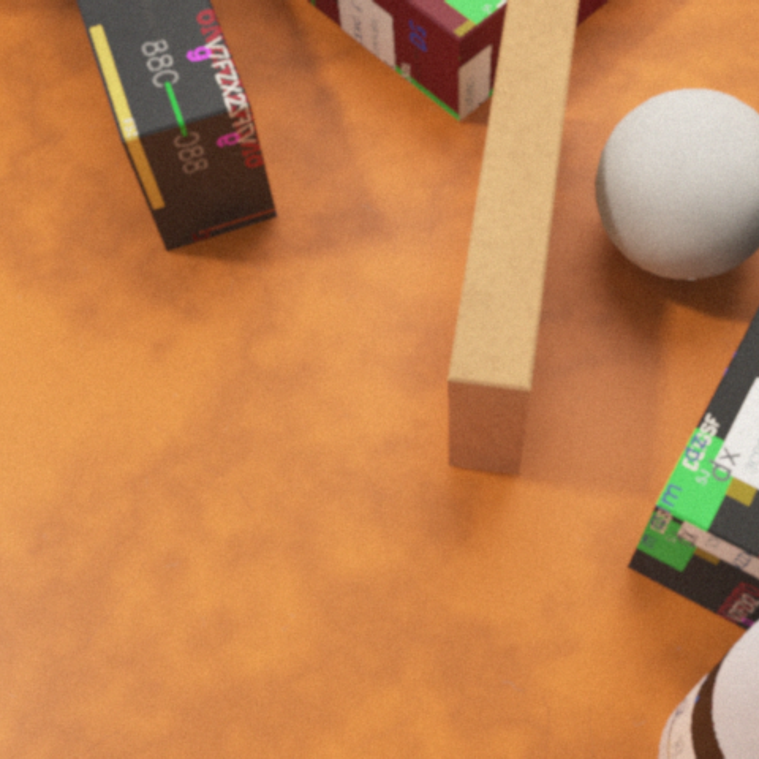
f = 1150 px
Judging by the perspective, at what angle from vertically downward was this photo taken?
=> 26°
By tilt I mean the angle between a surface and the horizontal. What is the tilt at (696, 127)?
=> 8°
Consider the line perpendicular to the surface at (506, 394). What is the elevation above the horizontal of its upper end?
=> 2°
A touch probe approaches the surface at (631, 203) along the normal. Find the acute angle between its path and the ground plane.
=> 26°
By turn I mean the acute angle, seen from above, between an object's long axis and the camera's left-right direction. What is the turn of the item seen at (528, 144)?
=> 80°
